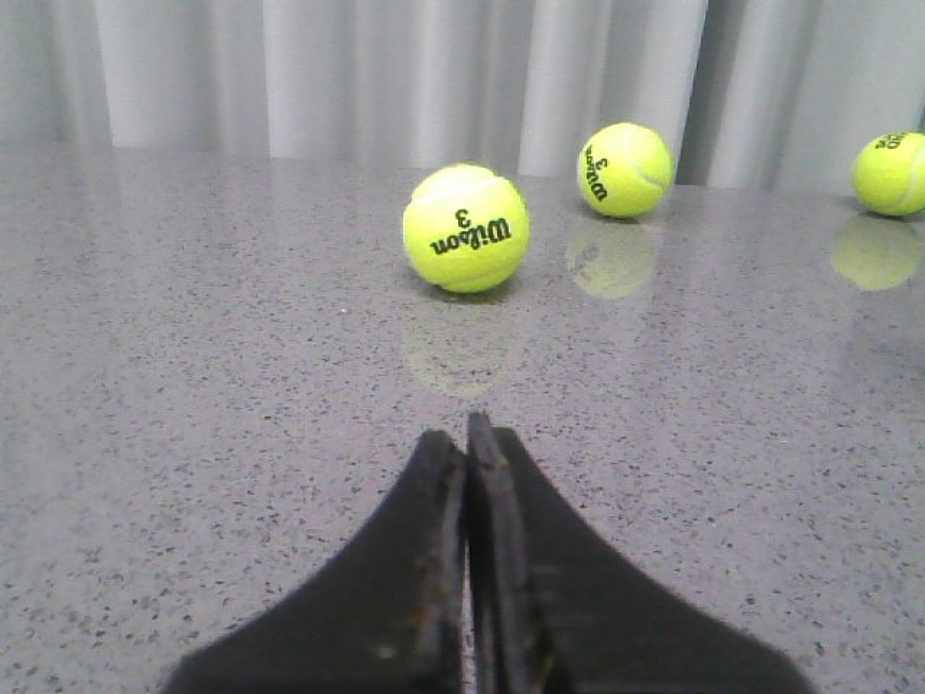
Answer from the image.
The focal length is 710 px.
Prompt: Please check if the plain yellow-green ball at (467, 223)'s width goes beyond 140 mm.
A. Yes
B. No
Response: B

